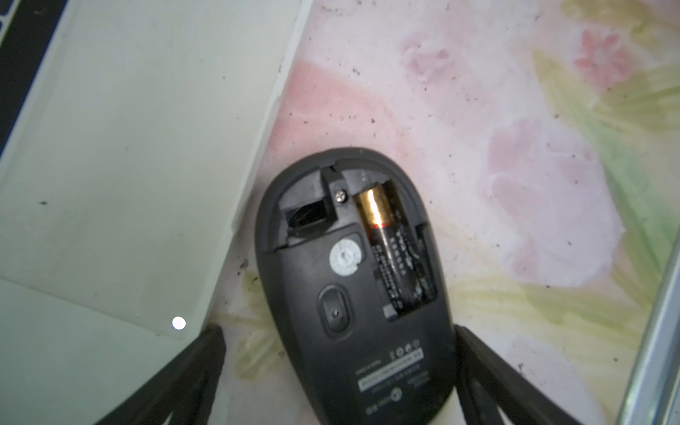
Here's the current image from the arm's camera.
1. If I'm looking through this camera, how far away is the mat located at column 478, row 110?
Roughly 4.4 in.
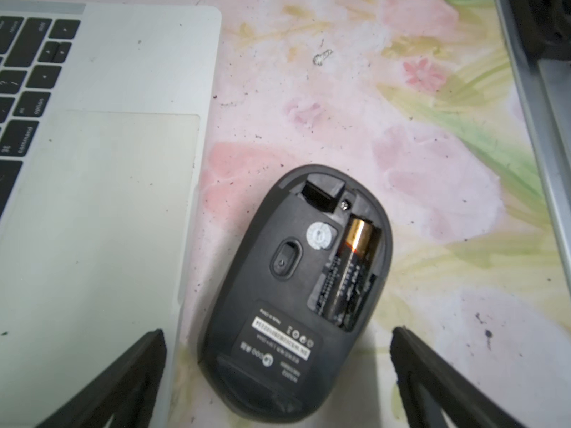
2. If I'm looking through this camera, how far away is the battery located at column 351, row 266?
Roughly 3.7 in.
